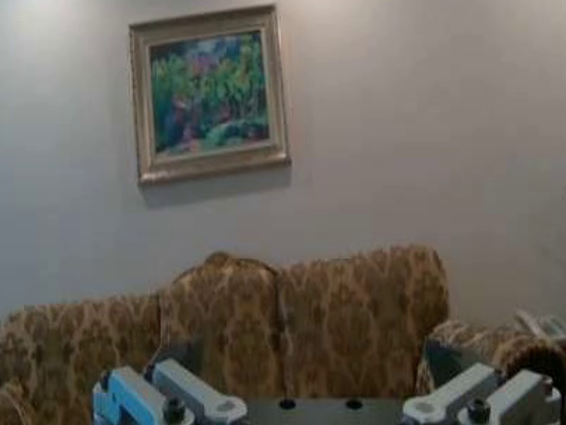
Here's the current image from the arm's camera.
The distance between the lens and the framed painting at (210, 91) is 2.37m.
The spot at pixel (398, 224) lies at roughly 2.31m from the camera.
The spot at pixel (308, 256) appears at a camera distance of 2.30m.
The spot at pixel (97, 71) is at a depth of 2.38m.
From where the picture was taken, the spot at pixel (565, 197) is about 2.33m away.
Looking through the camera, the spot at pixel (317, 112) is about 2.37m away.
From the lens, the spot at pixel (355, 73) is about 2.38m away.
